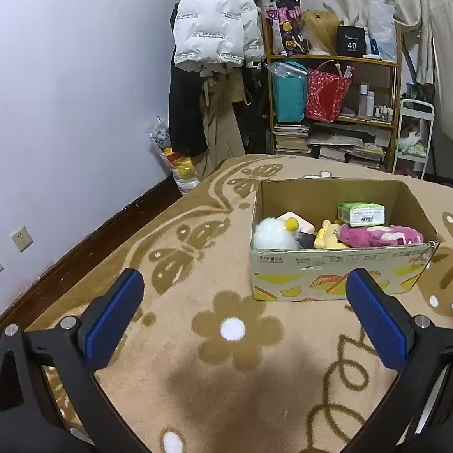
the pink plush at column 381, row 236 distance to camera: 26cm
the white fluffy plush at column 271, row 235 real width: 4cm
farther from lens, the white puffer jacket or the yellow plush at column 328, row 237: the white puffer jacket
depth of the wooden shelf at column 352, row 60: 93cm
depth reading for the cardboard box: 27cm
